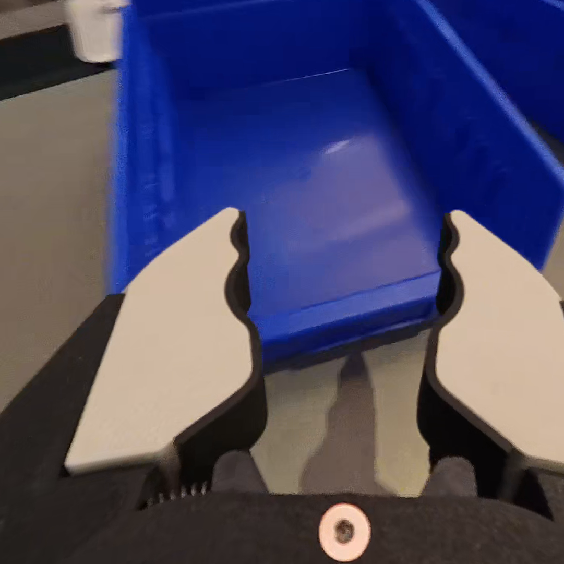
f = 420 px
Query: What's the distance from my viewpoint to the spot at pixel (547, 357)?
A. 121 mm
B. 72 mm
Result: B.
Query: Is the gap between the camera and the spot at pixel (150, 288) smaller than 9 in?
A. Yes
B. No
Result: A.
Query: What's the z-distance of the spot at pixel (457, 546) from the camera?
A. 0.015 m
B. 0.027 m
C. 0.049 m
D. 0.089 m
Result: C.
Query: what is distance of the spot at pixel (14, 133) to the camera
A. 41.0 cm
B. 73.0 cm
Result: A.
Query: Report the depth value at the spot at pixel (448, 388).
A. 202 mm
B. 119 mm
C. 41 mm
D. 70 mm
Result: D.
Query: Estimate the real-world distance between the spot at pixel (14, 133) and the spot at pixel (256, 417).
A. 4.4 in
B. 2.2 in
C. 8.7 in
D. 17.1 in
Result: D.
